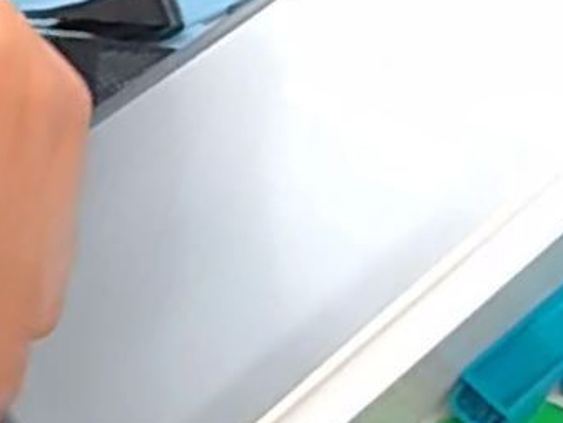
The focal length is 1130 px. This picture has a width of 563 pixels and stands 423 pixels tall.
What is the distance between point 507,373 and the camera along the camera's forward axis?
0.854 feet

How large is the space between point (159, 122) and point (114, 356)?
63 mm

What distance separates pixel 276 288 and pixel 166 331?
0.03m

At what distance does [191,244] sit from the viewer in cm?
29.8

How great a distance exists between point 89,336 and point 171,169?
0.160ft

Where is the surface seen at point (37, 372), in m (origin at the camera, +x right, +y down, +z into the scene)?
(-0.061, 0.040, 0.286)

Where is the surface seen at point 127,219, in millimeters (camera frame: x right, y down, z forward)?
(-40, 2, 297)

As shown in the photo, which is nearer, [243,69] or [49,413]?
[49,413]

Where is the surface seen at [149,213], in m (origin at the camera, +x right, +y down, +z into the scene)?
(-0.035, 0.000, 0.299)

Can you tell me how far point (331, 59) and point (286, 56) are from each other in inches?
0.55

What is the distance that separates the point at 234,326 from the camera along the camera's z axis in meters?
0.29

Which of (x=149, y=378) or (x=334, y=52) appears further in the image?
(x=334, y=52)

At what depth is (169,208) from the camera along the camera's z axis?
0.982 ft

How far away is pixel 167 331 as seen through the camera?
0.29m

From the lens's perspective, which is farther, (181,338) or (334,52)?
(334,52)

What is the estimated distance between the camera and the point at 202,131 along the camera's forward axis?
305 mm

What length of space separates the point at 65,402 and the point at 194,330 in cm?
3.6

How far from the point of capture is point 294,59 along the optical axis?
0.32 meters

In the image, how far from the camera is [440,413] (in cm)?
26.7

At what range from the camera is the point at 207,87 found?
1.008 feet
